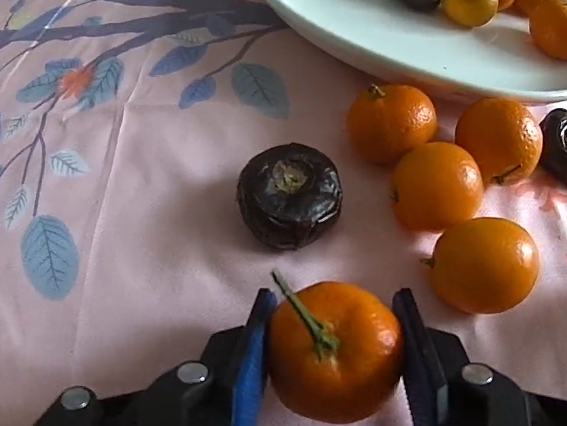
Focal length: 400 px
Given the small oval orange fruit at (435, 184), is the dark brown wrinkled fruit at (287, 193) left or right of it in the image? Left
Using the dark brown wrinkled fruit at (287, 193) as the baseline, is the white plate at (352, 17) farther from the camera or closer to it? Farther
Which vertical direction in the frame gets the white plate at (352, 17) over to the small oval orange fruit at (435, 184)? Down
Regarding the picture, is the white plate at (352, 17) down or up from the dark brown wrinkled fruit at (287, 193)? Up
